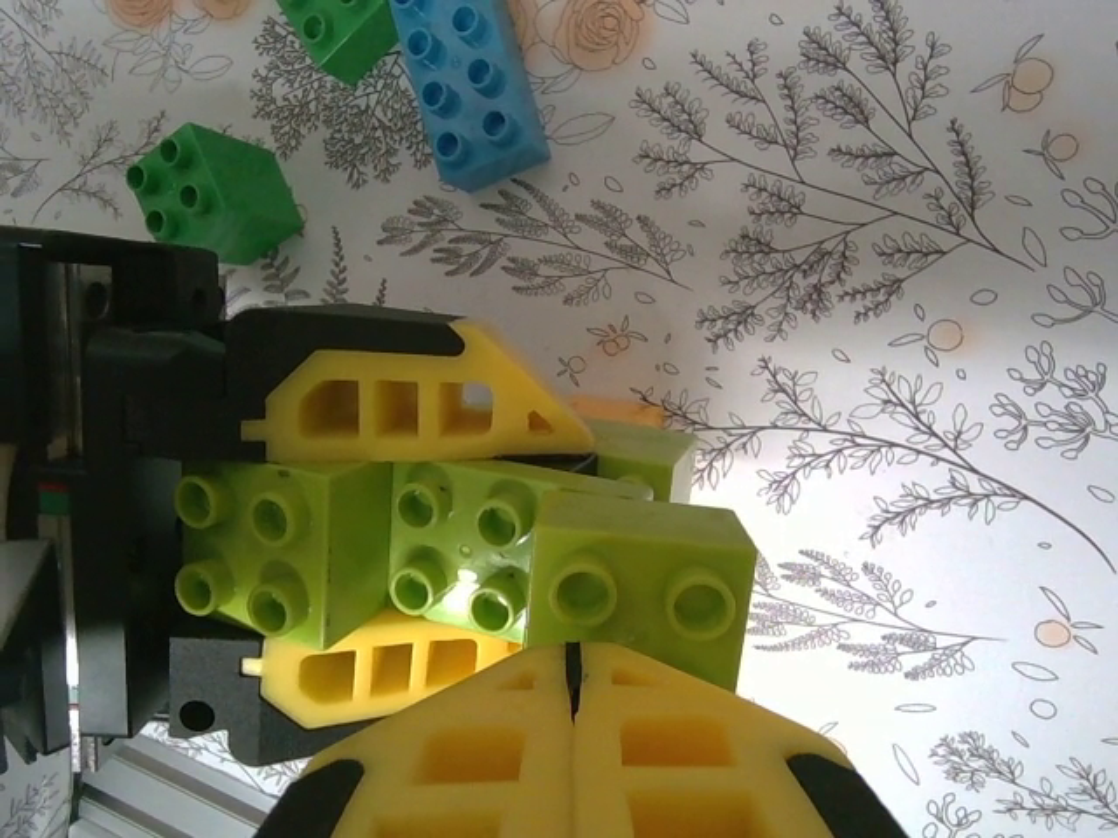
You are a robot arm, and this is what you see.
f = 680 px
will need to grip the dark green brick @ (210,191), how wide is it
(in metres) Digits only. 0.050
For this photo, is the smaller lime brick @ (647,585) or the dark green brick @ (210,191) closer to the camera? smaller lime brick
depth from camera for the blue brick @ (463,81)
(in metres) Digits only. 0.204
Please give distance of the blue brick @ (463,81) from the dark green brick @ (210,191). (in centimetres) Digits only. 8.8
